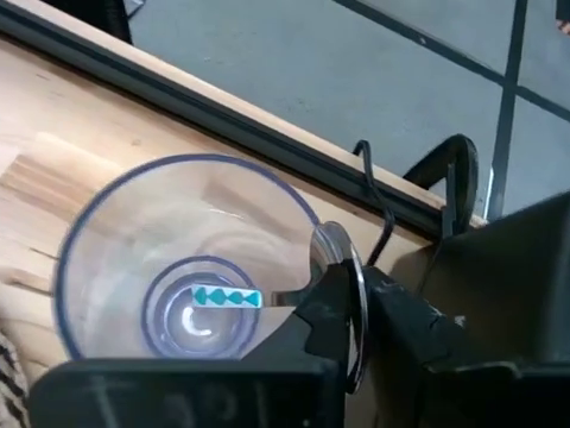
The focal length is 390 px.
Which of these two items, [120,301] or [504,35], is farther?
[504,35]

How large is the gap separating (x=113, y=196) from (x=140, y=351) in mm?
106

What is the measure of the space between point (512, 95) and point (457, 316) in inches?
72.85

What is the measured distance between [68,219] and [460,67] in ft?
5.86

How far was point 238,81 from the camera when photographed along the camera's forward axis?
1.37 metres

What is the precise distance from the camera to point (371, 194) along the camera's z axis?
0.32 m

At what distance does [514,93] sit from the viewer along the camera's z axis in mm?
1668

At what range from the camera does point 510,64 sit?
1735 mm

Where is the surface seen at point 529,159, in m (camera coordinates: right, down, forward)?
(1.048, -0.232, 1.550)

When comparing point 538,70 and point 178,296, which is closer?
point 178,296

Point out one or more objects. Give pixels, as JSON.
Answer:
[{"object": "empty clear glass", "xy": [191, 279]}]

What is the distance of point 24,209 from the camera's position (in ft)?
0.86

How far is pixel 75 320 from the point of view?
0.24 m

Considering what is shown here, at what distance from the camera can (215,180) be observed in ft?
0.97

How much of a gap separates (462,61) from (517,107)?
12.81 inches

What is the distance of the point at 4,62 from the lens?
11.60 inches

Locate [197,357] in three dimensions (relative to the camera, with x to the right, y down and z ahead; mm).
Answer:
(-55, 91, 249)

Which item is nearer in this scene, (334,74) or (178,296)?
(178,296)
